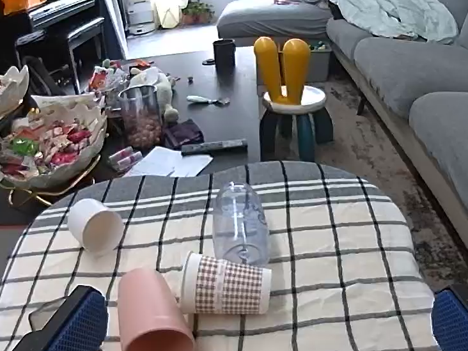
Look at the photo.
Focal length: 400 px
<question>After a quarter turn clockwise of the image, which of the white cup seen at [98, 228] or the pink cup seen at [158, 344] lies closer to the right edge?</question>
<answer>The white cup.</answer>
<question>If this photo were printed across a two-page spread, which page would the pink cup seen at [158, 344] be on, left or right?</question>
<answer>Left.</answer>
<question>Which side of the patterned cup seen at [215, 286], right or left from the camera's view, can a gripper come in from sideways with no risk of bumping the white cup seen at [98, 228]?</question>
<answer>Right.</answer>
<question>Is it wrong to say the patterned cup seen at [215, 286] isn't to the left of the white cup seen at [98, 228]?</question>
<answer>No.</answer>
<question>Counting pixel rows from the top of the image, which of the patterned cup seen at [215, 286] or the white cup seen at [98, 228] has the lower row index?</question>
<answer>The white cup.</answer>
